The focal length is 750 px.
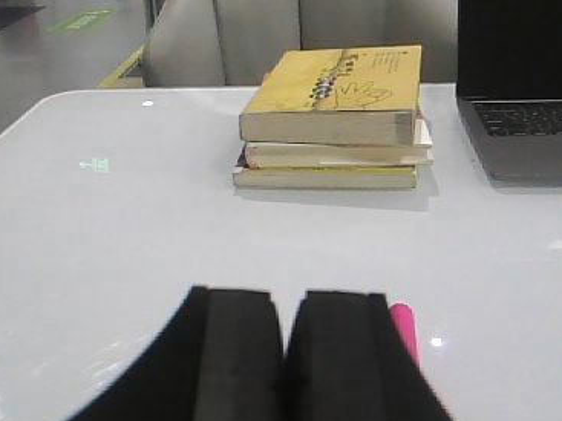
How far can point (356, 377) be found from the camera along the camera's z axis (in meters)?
0.092

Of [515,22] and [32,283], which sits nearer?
[32,283]

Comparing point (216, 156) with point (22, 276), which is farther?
point (216, 156)

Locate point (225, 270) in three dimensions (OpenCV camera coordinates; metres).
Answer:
(-0.037, 0.040, 0.513)

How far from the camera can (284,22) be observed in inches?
45.04

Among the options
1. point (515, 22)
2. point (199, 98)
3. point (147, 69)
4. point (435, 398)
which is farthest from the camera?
point (147, 69)

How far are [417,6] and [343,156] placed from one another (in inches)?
21.82

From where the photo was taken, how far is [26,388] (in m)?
0.410

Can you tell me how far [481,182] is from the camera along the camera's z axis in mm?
628

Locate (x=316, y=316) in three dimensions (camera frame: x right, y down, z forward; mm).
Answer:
(5, 15, 105)

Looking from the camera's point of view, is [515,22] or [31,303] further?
[515,22]

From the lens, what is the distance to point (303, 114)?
2.001 ft

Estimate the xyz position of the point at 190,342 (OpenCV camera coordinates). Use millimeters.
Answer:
(-12, 17, 100)

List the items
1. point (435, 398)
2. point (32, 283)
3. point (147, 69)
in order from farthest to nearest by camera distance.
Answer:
point (147, 69) → point (32, 283) → point (435, 398)

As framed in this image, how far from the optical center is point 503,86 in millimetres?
792

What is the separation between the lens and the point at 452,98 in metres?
0.837

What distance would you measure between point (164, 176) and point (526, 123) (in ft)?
1.150

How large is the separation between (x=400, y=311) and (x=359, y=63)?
0.364 metres

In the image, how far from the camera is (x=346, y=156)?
62.1 centimetres

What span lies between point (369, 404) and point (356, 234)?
1.530ft

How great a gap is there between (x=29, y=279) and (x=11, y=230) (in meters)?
0.084

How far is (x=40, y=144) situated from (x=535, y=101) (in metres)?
0.510

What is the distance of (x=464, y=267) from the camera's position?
50.4 cm
